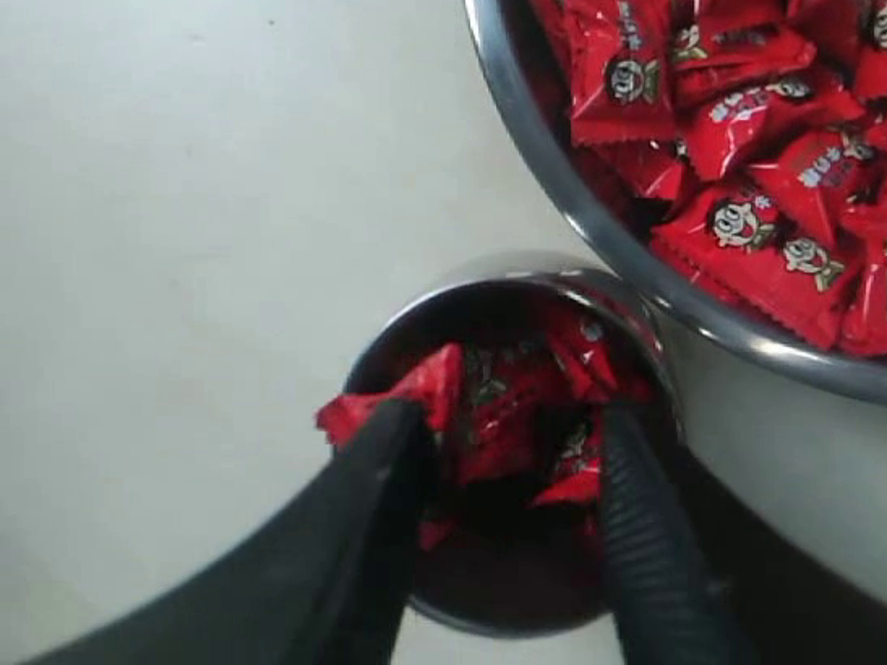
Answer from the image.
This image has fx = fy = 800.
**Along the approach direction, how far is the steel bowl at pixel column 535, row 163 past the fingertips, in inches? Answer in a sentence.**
Projected onto the approach axis, the distance from the fingertips to the steel bowl at pixel column 535, row 163 comes to 3in.

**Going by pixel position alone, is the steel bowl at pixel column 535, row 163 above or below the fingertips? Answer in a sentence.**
The steel bowl at pixel column 535, row 163 appears above the fingertips in the photo.

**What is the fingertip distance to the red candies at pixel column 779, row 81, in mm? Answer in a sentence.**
The red candies at pixel column 779, row 81 is located 124mm from the end effector's fingertips.

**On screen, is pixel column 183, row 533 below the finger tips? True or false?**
True.

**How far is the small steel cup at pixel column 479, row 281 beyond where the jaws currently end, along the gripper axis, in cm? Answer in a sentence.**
Depth-wise, along the approach, the small steel cup at pixel column 479, row 281 lies in front of the fingers by 3cm.

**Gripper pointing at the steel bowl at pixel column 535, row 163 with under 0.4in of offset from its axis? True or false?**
False.

